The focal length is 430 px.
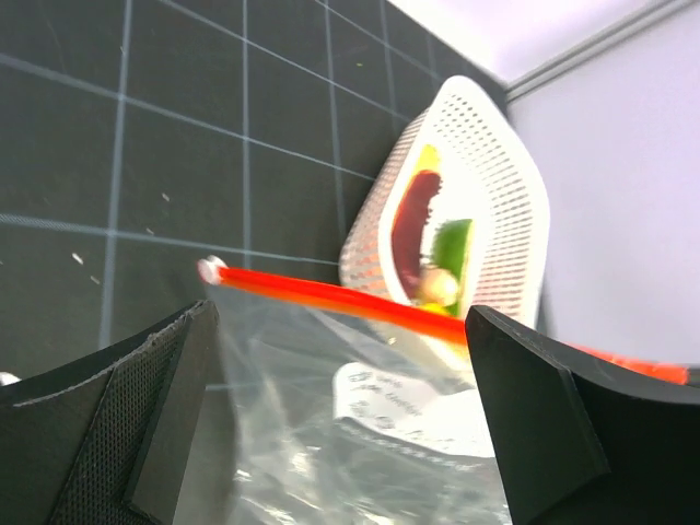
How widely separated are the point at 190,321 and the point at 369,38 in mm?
535

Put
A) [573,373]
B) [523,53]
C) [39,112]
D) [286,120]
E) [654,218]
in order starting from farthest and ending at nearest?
[523,53] → [654,218] → [286,120] → [39,112] → [573,373]

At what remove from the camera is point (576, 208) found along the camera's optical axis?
757 mm

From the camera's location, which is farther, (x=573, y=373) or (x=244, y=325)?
(x=244, y=325)

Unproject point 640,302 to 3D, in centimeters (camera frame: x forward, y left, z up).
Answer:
(66.8, -45.5, -5.9)

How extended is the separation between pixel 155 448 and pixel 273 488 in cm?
25.9

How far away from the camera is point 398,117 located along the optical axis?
0.558 meters

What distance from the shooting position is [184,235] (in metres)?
0.328

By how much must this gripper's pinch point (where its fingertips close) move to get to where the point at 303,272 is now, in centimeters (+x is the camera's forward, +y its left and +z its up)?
(24.6, 4.0, 1.1)

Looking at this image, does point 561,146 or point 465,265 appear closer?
point 465,265

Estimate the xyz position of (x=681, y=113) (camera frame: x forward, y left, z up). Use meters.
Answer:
(0.657, -0.512, 0.235)

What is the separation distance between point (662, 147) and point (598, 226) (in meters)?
0.151

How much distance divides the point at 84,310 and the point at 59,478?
0.237 meters

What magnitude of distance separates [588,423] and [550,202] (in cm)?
80.1

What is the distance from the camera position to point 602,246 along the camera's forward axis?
719 mm

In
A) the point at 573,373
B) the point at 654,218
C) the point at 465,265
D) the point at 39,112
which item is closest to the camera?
the point at 573,373

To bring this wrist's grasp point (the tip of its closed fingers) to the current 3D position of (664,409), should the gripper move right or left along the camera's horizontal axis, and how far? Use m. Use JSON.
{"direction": "right", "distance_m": 0.046}

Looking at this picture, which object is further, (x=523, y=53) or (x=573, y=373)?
(x=523, y=53)

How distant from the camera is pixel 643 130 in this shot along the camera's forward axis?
2.275 feet

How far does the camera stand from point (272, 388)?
1.139ft

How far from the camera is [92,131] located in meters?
0.300

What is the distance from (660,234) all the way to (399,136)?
447mm

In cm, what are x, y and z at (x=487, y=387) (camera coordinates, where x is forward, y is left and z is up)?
(13.0, -4.1, -3.7)

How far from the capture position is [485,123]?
56.5 cm

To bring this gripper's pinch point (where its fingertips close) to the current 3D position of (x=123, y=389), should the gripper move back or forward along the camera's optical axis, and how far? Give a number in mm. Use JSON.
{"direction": "back", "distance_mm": 62}

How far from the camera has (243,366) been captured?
0.334m

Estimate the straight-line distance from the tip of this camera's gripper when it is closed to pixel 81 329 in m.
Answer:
0.206
